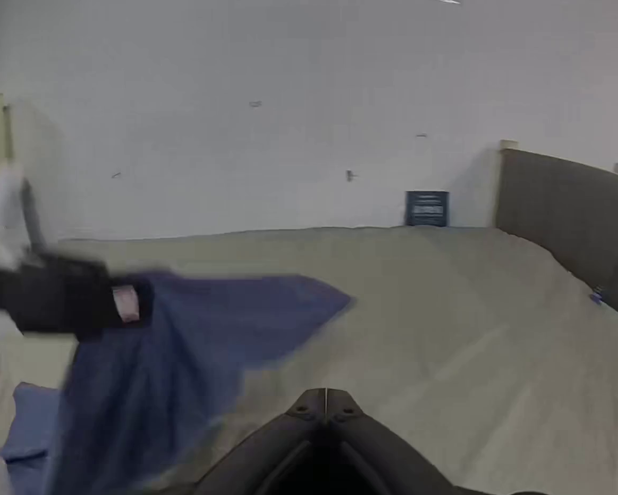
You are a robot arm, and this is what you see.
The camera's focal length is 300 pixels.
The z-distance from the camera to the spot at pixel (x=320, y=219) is 116.2 cm.
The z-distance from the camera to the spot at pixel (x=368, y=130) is 103.5 cm.
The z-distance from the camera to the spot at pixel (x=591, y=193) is 50.9 cm.
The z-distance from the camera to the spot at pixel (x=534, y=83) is 89.3 cm.
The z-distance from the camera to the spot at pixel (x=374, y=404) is 36.6 cm.
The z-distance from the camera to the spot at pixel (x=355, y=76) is 96.5 cm.
